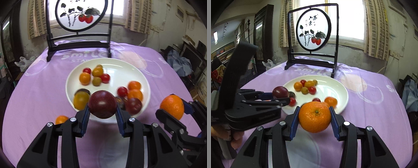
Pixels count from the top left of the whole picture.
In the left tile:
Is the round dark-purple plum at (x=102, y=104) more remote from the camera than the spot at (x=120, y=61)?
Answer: no
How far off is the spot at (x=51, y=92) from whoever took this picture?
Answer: 22.2 cm
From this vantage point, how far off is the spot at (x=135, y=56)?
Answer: 39.5 cm
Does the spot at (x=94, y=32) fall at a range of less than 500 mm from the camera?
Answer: no
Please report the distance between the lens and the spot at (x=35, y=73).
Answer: 27.0 cm
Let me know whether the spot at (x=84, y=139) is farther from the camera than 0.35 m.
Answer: no
